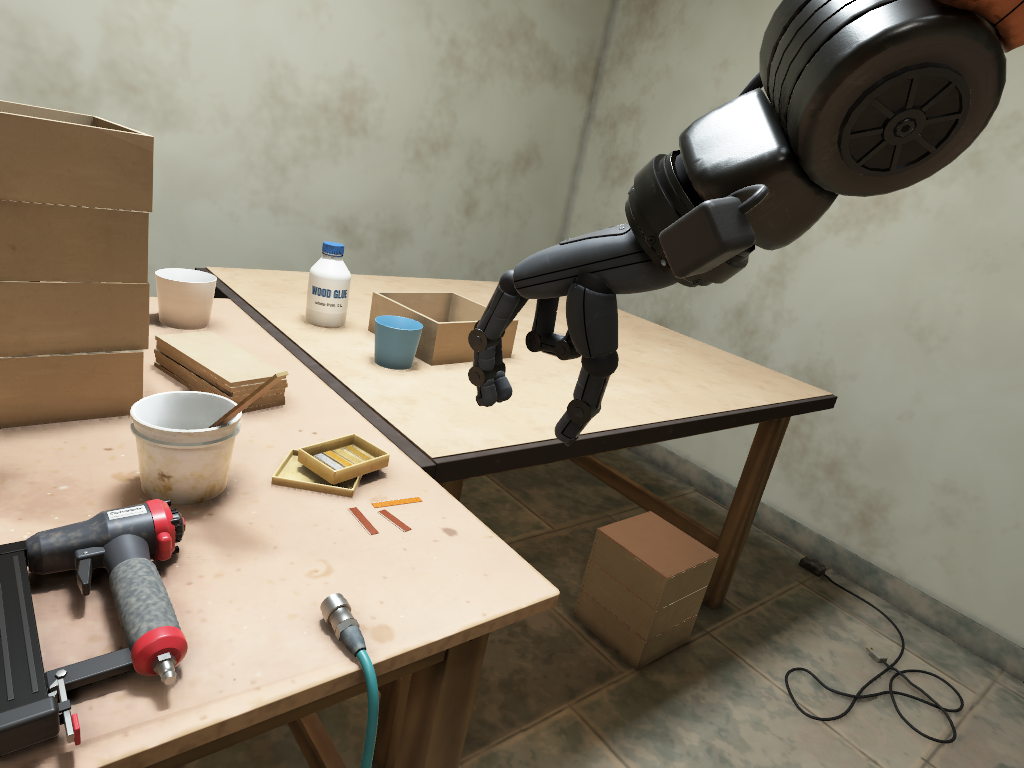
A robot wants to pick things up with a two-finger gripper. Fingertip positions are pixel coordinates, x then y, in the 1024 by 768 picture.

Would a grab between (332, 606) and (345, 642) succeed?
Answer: No

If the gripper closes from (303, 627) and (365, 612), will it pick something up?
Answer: Yes

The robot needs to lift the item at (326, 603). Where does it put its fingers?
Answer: [[330, 646], [368, 629]]

